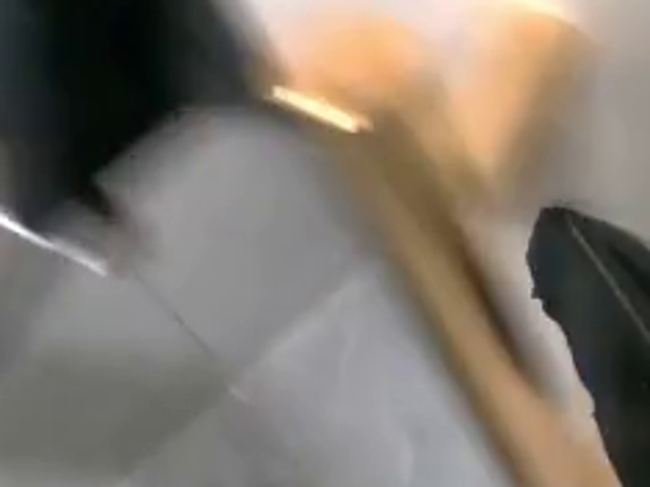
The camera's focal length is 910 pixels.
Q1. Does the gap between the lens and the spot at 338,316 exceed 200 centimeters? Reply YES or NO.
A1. NO

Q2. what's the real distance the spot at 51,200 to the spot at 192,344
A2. ~69.9 centimeters

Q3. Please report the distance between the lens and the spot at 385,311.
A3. ~90.7 centimeters

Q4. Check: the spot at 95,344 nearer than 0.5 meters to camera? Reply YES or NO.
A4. NO

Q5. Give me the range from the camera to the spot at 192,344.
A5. ~87.2 centimeters

